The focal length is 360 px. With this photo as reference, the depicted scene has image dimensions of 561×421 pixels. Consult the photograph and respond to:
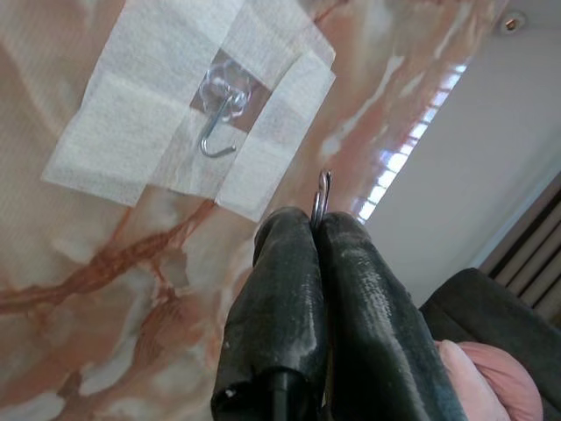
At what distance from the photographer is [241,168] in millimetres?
203

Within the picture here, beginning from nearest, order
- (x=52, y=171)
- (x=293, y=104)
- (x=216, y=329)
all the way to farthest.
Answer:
(x=52, y=171) < (x=293, y=104) < (x=216, y=329)

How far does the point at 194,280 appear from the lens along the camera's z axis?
0.221 meters

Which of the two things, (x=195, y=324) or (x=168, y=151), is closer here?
(x=168, y=151)

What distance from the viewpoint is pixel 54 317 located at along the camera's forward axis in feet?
0.563

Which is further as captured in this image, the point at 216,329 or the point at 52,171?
the point at 216,329

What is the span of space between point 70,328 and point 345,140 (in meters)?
0.205

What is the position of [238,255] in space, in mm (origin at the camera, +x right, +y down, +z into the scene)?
(-26, 33, 237)

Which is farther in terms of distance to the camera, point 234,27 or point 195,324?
point 195,324

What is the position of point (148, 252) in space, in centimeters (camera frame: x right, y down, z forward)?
(-7.0, 2.5, 19.1)

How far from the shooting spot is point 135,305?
0.202m

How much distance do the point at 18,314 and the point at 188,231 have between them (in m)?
0.086

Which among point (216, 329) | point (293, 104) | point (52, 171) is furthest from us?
point (216, 329)

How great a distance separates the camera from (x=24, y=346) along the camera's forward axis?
0.540 ft

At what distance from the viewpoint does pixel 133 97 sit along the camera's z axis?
0.140 metres

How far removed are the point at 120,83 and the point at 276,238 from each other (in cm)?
10.1

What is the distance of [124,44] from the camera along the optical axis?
12.9cm

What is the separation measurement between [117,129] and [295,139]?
0.109 metres

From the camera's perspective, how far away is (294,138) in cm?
21.8

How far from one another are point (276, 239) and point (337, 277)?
16 millimetres

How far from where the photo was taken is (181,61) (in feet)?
0.480

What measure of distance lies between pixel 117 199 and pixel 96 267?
0.040m

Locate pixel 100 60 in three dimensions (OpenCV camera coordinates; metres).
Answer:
(-0.064, -0.053, 0.128)
